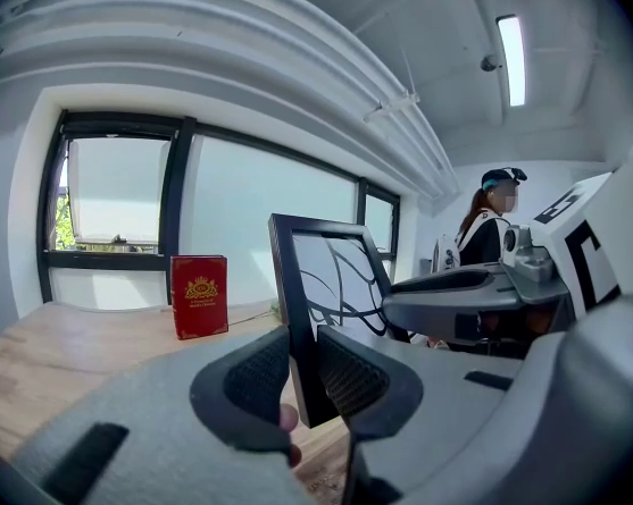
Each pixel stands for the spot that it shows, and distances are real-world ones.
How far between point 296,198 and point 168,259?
103.1 cm

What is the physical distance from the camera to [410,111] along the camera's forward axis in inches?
35.30

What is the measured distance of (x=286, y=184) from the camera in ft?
4.273

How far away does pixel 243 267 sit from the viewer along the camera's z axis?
117.3 cm

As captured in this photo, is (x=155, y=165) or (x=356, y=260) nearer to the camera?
(x=356, y=260)

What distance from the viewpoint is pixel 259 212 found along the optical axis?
1.196 meters

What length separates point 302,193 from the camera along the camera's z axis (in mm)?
1412

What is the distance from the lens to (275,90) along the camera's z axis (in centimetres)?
76.7

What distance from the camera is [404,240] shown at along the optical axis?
232.5cm

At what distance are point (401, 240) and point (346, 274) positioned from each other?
251.7cm

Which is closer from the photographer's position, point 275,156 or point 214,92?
point 214,92

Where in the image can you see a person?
(490, 220)

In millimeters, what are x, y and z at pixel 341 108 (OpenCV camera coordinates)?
(195, -1000, 968)

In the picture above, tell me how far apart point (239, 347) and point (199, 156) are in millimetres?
1261

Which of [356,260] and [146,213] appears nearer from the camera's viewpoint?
[356,260]

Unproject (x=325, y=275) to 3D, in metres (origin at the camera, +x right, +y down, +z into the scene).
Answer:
(0.007, 0.018, 0.132)

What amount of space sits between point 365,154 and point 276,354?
163.7 centimetres

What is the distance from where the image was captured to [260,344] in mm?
76
